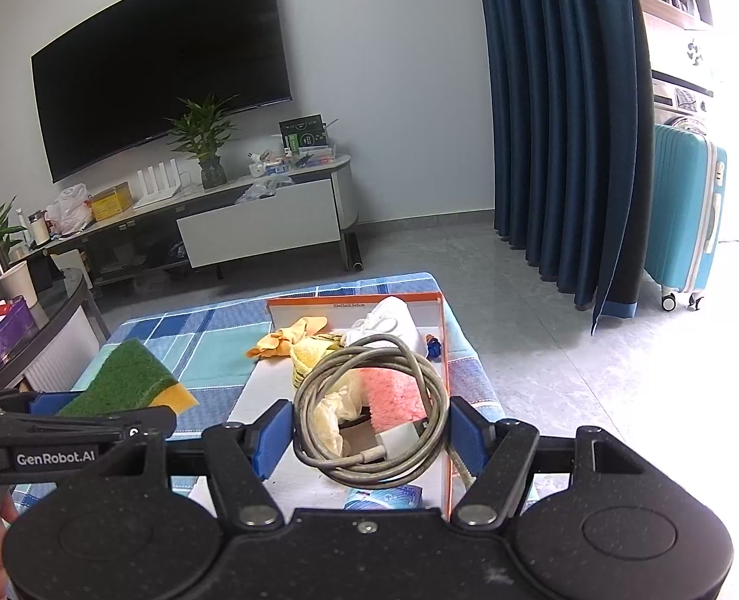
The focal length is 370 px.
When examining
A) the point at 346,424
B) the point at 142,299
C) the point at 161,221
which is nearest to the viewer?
the point at 346,424

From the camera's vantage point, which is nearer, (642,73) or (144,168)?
(642,73)

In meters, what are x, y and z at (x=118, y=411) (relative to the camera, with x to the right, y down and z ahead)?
(-0.126, 0.054, 0.152)

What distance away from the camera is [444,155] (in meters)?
1.668

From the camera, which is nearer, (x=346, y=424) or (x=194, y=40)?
(x=346, y=424)

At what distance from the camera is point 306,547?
1.88 inches

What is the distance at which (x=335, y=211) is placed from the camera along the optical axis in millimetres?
1313

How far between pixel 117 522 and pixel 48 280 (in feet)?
3.472

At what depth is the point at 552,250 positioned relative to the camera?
1225mm

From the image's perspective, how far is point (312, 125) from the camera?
1488 mm

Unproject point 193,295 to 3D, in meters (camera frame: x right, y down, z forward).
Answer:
(-0.783, -0.026, 1.554)

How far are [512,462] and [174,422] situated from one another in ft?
0.574

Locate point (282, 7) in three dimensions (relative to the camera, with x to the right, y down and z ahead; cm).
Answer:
(-38.4, -131.6, 127.1)

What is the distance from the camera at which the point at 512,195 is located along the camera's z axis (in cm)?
145.1

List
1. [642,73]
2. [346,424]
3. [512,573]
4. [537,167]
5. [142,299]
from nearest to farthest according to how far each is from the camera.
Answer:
[512,573], [346,424], [642,73], [537,167], [142,299]

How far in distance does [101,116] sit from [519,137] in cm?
188.9

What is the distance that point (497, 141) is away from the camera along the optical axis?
4.864 feet

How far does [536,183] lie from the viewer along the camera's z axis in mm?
1249

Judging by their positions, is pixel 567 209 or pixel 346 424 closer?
pixel 346 424

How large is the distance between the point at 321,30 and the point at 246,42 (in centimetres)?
33.2

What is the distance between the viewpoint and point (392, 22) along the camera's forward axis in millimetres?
1344

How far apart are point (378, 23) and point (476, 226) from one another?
1.097m

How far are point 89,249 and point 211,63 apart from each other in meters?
1.000
